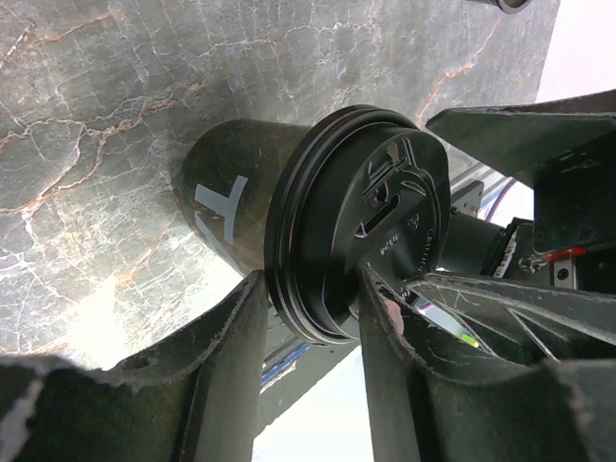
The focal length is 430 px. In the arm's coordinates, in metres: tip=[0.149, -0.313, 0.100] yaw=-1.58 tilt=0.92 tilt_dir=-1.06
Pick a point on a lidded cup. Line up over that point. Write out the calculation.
Lidded cup: at (336, 230)
Spot straight below the gripper: (311, 280)
Offset right in the picture ≈ -0.001 m
Offset up in the picture ≈ 0.024 m
Picture right, in the arm's axes = (cos(yaw), sin(yaw)) = (cos(-1.58), sin(-1.58)) = (-0.009, -1.000)
Picture up, in the arm's axes = (-sin(yaw), cos(yaw)) = (1.000, -0.009)
Move = offset right × picture right + offset up × picture up = -0.001 × (-0.009, -1.000) + 0.024 × (1.000, -0.009) = (0.024, 0.001) m
Target = tip + move = (0.149, -0.313) + (0.024, 0.001) = (0.173, -0.312) m
Distance to move = √(0.024² + 0.001²) = 0.024 m
Lined up already (within 0.02 m)? 0.024 ≥ 0.02, so no
